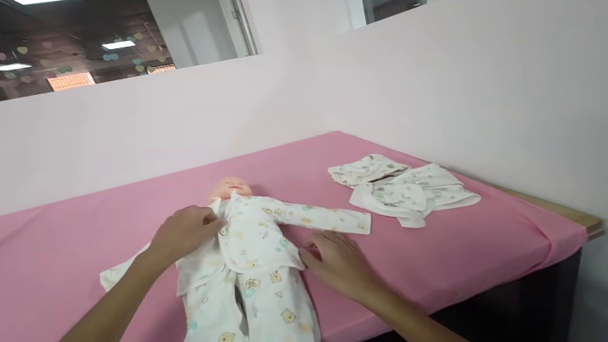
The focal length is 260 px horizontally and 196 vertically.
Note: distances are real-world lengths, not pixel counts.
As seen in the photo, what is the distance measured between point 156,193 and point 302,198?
1.621ft

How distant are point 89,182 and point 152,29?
14.162 feet

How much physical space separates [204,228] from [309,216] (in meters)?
0.22

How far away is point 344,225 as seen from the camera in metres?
0.55

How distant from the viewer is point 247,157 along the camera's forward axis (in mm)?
986

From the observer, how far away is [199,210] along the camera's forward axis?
1.351 feet

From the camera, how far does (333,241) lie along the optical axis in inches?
17.83

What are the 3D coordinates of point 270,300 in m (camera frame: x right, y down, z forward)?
(-0.046, 0.205, 0.369)

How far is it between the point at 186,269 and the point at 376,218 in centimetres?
35.8

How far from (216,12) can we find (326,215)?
214.2 centimetres

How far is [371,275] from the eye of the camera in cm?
41.6

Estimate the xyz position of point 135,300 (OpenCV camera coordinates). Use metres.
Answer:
(-0.190, 0.189, 0.310)

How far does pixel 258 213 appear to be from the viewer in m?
0.50

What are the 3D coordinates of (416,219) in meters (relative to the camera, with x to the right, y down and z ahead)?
(0.199, 0.110, 0.566)

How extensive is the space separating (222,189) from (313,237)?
0.23 meters

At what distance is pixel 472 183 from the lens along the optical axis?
657mm

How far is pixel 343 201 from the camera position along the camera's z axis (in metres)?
0.65

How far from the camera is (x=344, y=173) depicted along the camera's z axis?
2.256 feet
